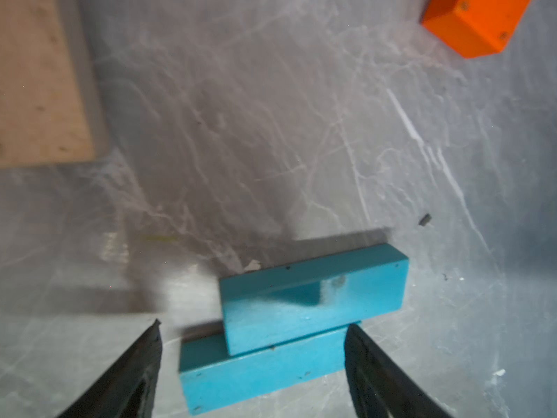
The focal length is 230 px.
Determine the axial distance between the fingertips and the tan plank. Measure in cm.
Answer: 0.5 cm
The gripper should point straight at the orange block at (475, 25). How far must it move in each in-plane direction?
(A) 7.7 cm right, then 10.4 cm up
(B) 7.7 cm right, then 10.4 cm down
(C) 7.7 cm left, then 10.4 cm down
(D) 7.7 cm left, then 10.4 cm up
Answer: (A) 7.7 cm right, then 10.4 cm up
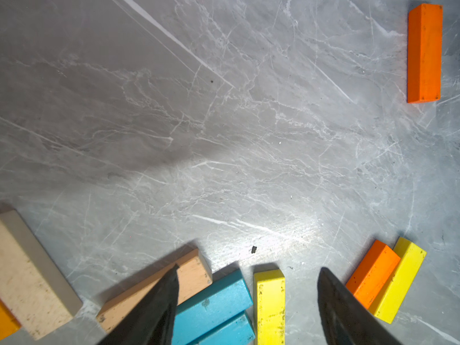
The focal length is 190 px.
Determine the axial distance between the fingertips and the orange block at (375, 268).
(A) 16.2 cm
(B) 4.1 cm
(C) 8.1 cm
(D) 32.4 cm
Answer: (C) 8.1 cm
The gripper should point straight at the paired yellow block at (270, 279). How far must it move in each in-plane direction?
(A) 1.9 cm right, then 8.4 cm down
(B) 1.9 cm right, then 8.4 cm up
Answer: (A) 1.9 cm right, then 8.4 cm down
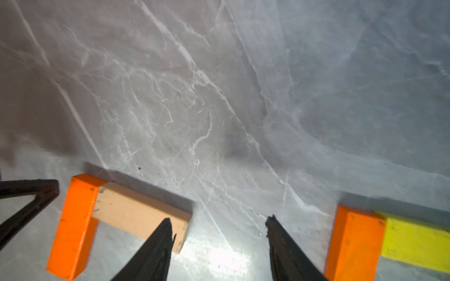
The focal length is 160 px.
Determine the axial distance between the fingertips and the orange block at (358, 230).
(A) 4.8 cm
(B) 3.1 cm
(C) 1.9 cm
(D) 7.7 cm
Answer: (C) 1.9 cm
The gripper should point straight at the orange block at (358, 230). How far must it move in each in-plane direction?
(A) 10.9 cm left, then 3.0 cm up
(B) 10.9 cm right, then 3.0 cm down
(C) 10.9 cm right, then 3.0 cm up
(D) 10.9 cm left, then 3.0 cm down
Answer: (B) 10.9 cm right, then 3.0 cm down
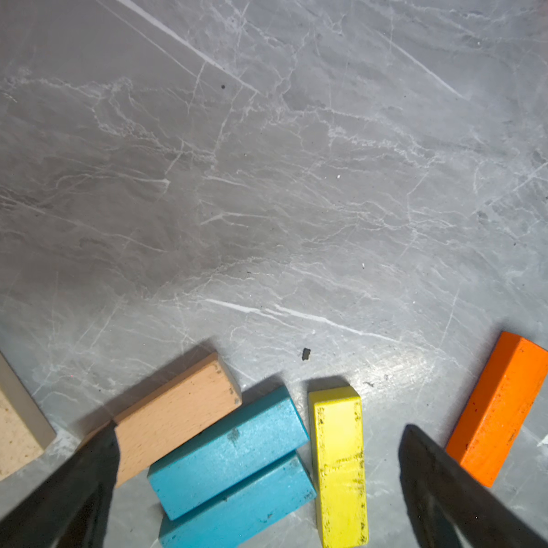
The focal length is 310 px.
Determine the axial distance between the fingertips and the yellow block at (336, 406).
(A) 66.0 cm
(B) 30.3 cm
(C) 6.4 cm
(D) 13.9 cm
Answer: (C) 6.4 cm
